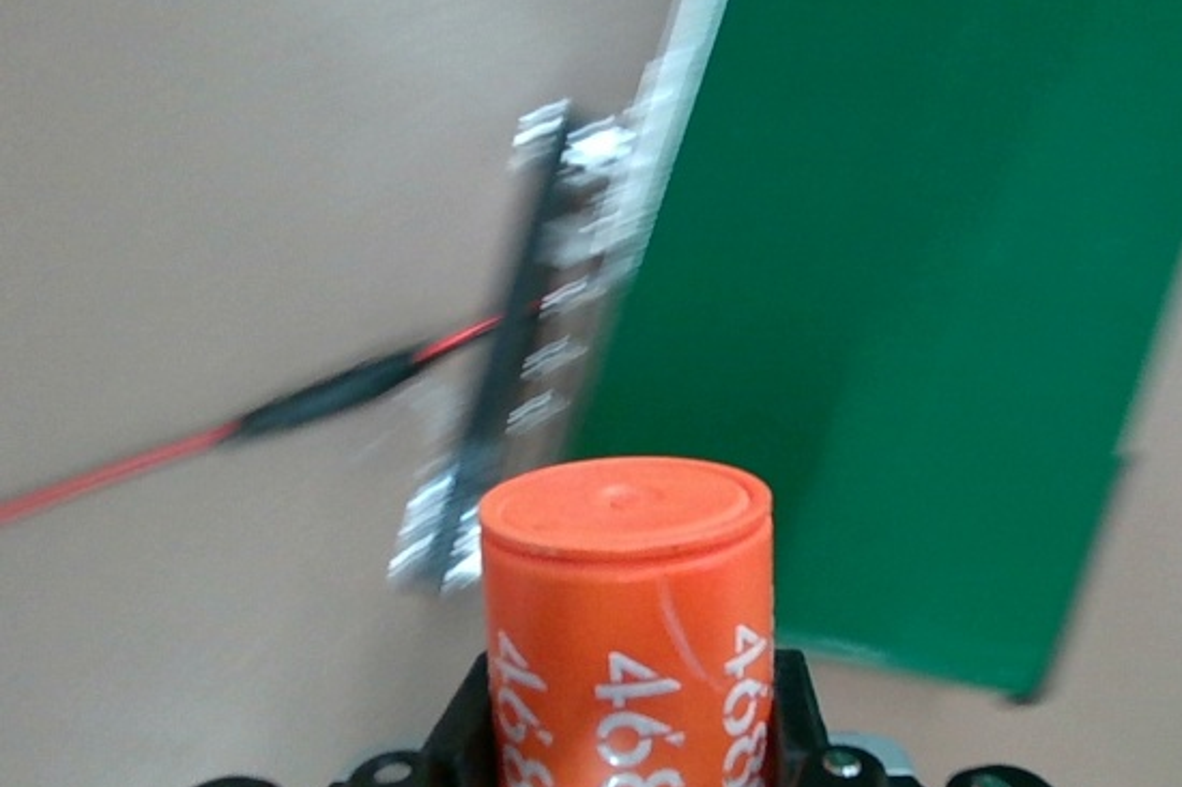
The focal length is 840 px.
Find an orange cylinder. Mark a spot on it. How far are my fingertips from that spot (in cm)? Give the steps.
Where the fingertips would meet: pixel (642, 694), depth ≈ 16.4 cm
Orange cylinder: pixel (628, 568), depth ≈ 10.8 cm
Forward = object depth - fingertip depth = 10.8 - 16.4 = -5.6 cm
Right of the fingertips ≈ 0.2 cm
Down from the fingertips ≈ -3.8 cm
Distance = sqrt(forward^2 + right^2 + down^2) = sqrt((-5.6)^2 + 0.2^2 + (-3.8)^2) = 6.8 cm
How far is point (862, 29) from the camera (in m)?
0.199
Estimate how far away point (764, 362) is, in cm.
20.5
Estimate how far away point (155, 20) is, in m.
0.224
